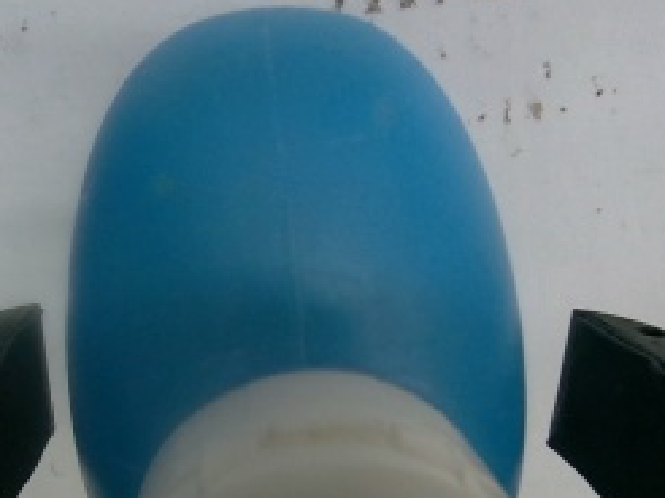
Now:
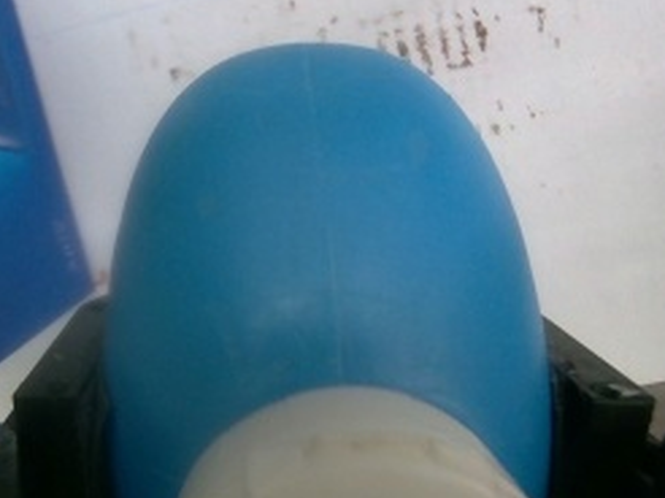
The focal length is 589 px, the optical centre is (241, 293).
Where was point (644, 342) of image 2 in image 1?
out of view
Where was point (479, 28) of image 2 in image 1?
out of view
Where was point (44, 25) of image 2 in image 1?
out of view
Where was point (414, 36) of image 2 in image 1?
out of view
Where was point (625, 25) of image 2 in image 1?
out of view
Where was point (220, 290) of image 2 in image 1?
moved
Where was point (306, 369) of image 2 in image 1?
moved
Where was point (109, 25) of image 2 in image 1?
out of view
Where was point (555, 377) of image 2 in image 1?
on the gripper
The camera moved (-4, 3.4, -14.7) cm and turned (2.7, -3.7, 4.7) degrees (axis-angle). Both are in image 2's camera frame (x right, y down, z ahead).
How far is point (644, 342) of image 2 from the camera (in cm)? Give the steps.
In image 1: out of view, so can't triangulate
Estimated depth ~ 38.1 cm
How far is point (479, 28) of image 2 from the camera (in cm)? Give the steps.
In image 1: out of view, so can't triangulate
Estimated depth ~ 34.0 cm
